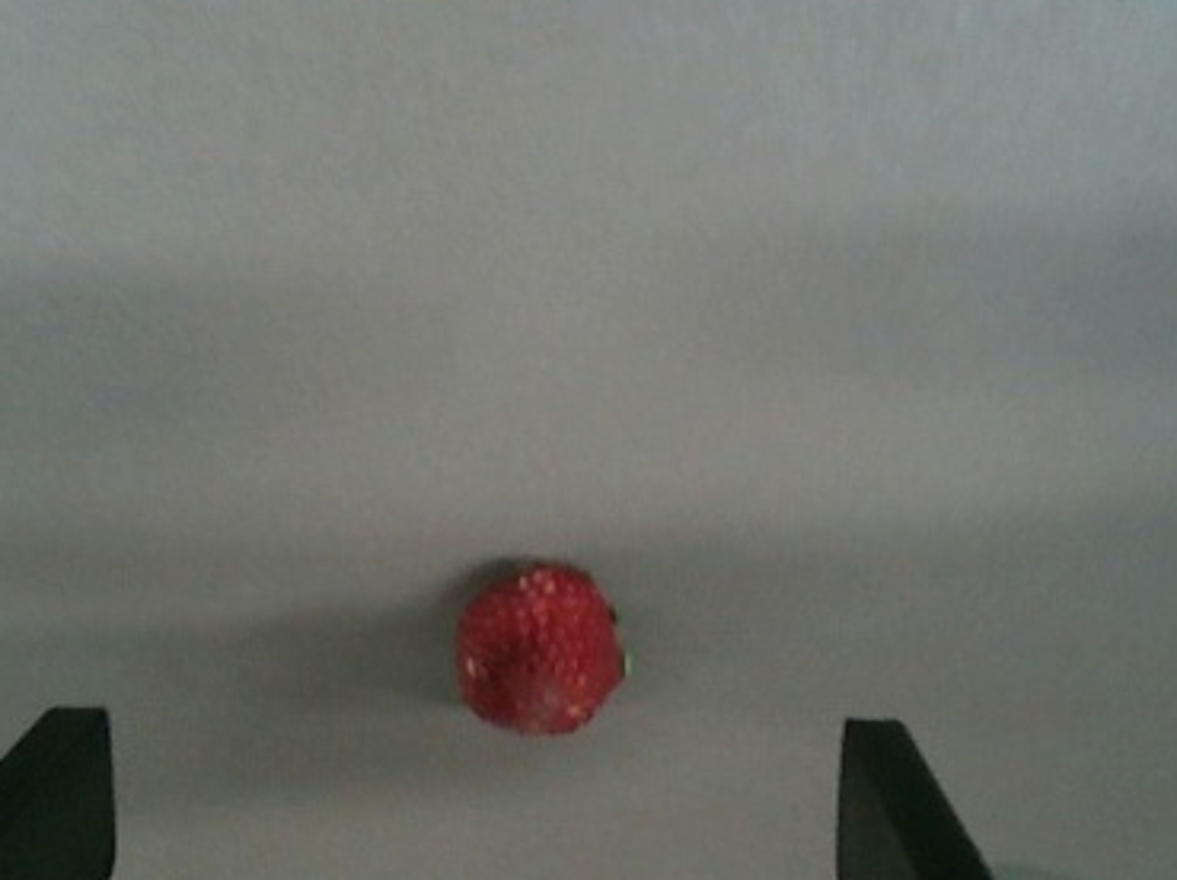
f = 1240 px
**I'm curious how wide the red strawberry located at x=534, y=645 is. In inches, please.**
Maybe 1.1 in.

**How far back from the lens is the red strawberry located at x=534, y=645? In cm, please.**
Roughly 21.2 cm.

